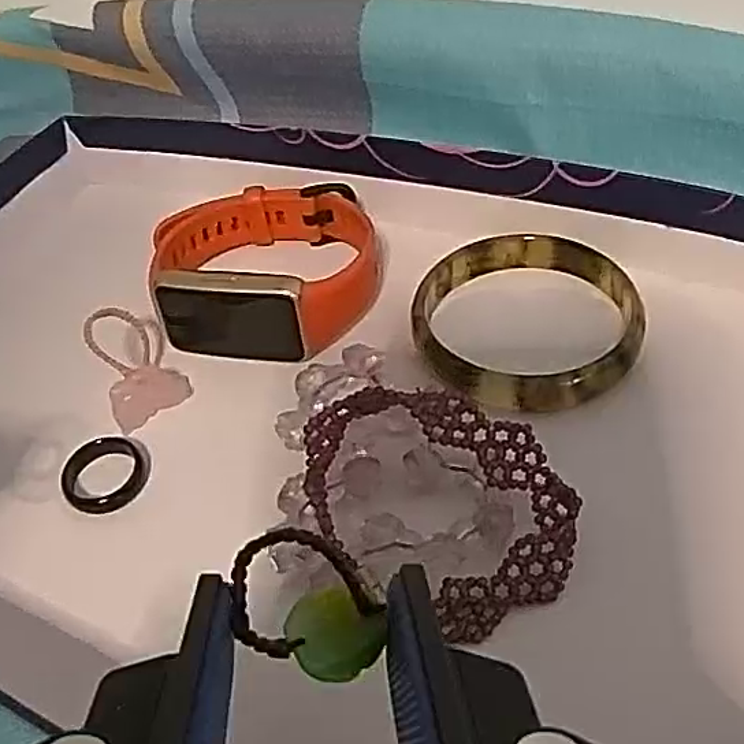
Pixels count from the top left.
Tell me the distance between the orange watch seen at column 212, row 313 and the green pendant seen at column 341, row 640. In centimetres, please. 12 centimetres
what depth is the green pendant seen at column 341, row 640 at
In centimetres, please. 12 centimetres
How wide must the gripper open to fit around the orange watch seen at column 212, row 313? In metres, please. 0.06 metres
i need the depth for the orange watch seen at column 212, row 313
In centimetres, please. 22 centimetres
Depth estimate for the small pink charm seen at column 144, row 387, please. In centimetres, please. 23 centimetres
